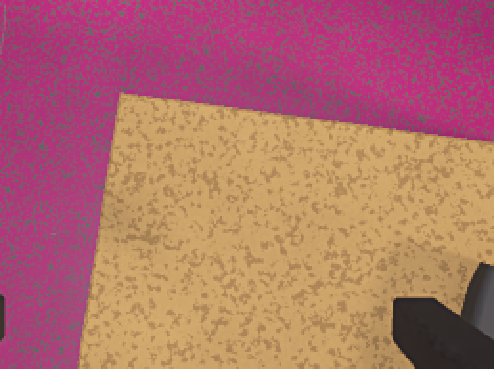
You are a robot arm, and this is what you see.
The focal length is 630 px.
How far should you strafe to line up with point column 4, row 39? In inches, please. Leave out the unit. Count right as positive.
-3
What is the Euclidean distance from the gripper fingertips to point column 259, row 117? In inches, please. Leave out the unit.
2
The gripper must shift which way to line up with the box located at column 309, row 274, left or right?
right
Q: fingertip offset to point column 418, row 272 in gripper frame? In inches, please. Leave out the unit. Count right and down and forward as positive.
[+2, +0, +1]
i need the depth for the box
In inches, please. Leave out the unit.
6
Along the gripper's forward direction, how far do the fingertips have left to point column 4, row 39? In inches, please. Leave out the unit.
4
